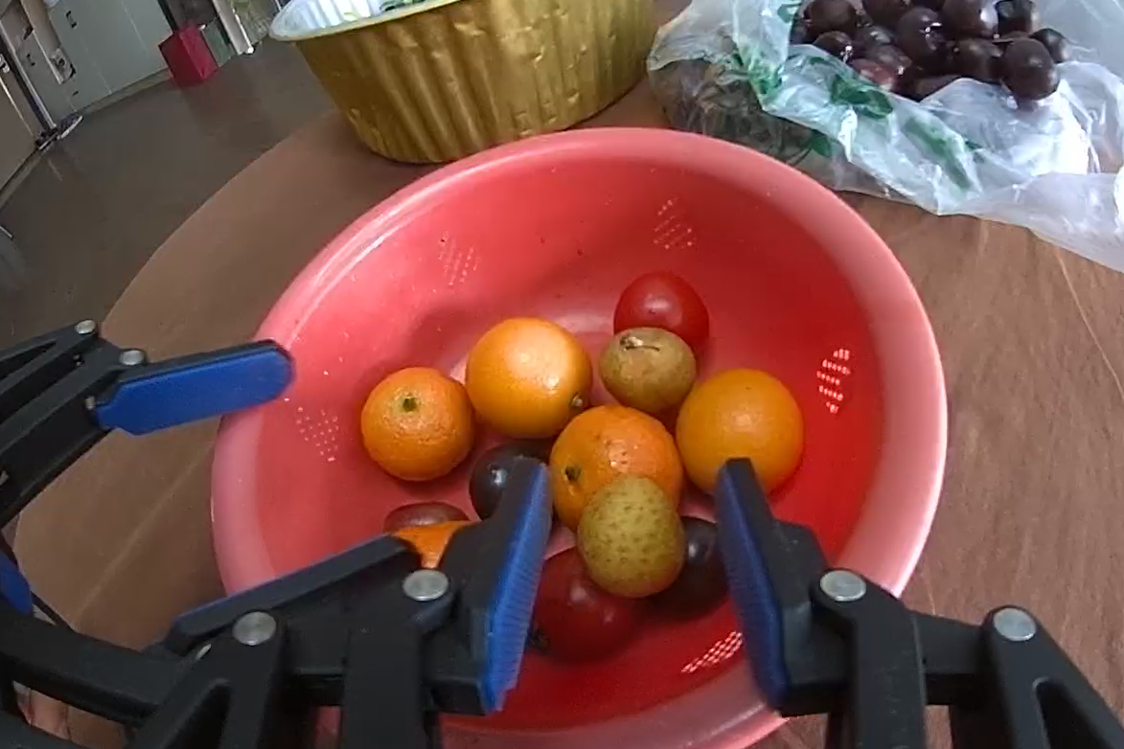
the brownish-green round fruit at (647, 370) span across ... 26 millimetres.
shallower of the brownish-green round fruit at (647, 370) and the red bowl at (540, 227) ... The brownish-green round fruit.
Euclidean distance the brownish-green round fruit at (647, 370) to the red tomato at (657, 300) ... 31 millimetres.
